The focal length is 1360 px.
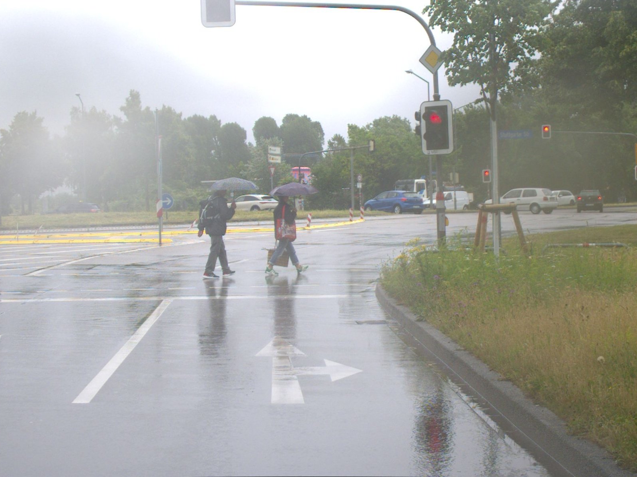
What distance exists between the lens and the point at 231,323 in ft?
80.2

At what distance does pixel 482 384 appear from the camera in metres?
10.7

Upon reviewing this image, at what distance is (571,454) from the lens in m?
7.69

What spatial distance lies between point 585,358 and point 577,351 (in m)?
0.29

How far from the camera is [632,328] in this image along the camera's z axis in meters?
11.6

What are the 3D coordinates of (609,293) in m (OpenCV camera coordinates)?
(3.17, 0.59, 14.93)

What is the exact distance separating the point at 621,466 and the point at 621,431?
49 centimetres

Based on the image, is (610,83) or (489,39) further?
(610,83)

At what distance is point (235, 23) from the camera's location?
2540cm

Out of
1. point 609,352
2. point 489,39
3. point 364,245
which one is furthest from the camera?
point 364,245

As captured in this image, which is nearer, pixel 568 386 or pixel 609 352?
pixel 568 386

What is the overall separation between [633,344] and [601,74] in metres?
22.8

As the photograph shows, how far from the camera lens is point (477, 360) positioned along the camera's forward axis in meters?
11.8

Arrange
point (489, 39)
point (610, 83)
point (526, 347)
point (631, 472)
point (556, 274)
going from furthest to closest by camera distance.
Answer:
point (610, 83) → point (489, 39) → point (556, 274) → point (526, 347) → point (631, 472)

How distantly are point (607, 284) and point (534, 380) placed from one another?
5687mm

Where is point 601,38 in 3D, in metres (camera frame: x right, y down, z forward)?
(6.75, -4.75, 32.62)

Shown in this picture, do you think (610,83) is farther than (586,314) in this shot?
Yes

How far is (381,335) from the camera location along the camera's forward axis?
62582mm

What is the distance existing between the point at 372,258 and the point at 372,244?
310 inches

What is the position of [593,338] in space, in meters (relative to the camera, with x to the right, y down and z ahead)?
(2.33, 0.84, 11.58)

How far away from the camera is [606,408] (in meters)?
8.32

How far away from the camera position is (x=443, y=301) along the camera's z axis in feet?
49.9

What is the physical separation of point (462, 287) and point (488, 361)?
4753 mm
